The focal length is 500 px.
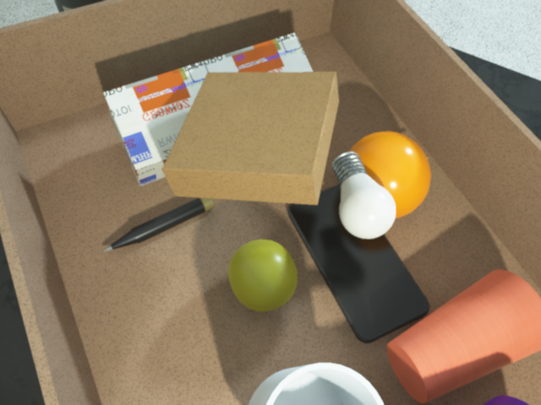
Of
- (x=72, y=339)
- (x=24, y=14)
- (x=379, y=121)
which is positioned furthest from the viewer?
(x=24, y=14)

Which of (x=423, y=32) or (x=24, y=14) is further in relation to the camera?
(x=24, y=14)

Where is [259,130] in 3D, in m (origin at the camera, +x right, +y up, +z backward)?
(-0.008, 0.055, -0.382)

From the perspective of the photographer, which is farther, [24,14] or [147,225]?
[24,14]

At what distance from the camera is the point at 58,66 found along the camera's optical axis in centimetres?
50.5

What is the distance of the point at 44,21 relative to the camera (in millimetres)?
463

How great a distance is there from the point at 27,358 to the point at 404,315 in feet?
1.046

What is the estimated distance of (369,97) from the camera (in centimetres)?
58.1

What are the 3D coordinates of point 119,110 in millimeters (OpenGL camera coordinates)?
(-132, 81, -448)

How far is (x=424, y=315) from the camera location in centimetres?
43.8

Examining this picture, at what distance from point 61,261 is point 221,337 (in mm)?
165

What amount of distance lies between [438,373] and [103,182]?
35.7 cm

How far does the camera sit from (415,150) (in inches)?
17.38

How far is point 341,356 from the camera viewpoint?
42.3 centimetres

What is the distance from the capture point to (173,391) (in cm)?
40.7

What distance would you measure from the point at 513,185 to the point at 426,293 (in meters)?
0.124

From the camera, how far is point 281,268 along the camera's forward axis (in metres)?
0.403

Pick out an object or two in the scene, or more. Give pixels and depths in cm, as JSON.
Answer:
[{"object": "phone", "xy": [358, 270], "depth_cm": 45.6}, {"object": "marker", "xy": [164, 223], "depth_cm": 47.2}, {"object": "cup", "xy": [471, 337], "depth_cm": 36.7}, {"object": "bulb", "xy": [362, 199], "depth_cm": 39.1}]
